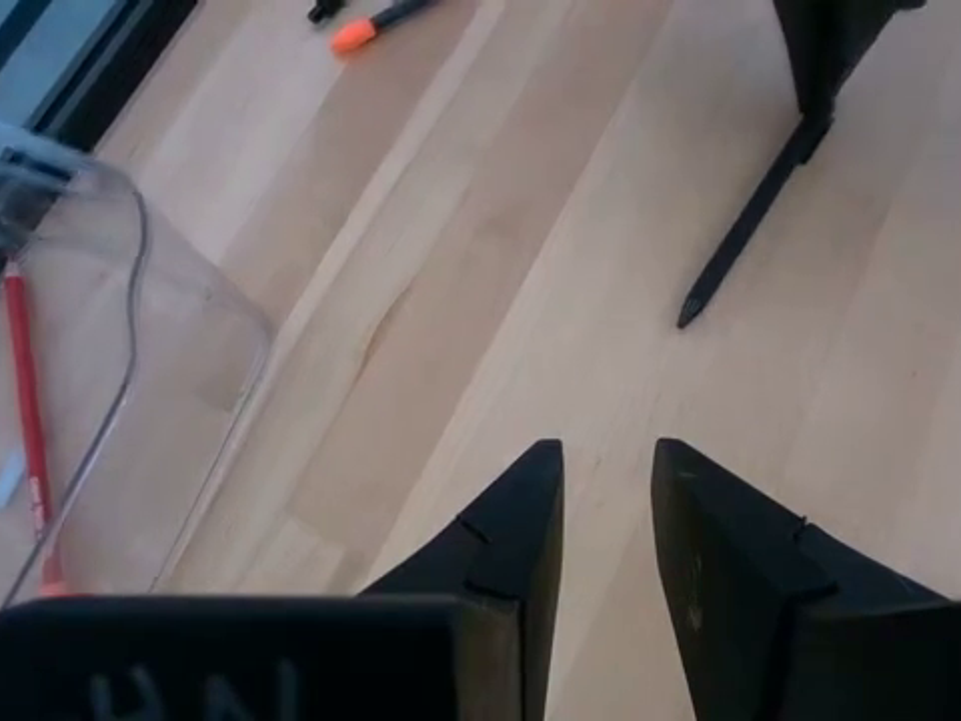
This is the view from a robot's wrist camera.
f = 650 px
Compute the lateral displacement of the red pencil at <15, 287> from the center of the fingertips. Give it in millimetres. 274 mm to the left
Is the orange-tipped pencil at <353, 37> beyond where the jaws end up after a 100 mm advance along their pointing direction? yes
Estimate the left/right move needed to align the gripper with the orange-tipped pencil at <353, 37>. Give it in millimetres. 114 mm to the left
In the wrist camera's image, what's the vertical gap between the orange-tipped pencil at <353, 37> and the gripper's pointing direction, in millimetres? 103 mm up
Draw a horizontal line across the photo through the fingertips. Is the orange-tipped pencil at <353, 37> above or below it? above
